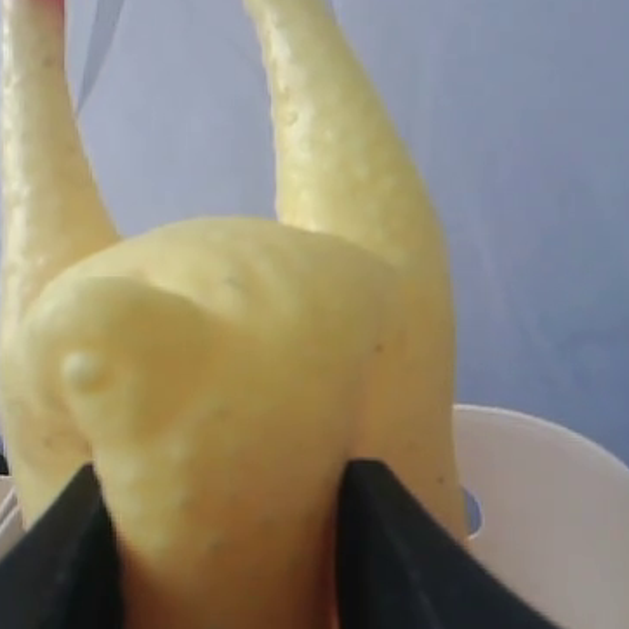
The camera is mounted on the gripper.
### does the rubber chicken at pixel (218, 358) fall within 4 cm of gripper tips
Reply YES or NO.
YES

